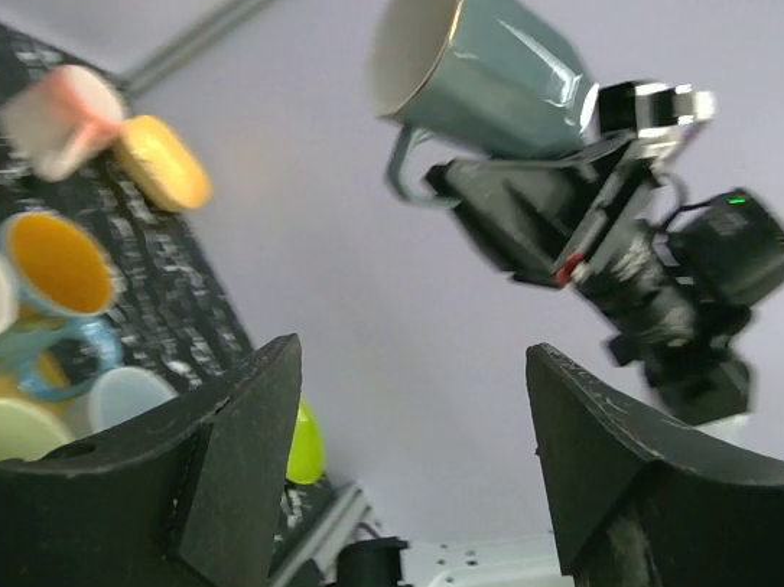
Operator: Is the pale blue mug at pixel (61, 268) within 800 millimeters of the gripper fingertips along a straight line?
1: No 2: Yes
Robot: 2
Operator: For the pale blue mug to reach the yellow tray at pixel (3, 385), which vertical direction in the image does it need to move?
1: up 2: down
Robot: 2
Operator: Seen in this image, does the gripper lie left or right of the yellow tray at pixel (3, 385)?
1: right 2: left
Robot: 1
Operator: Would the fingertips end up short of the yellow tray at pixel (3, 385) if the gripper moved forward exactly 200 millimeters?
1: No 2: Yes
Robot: 1
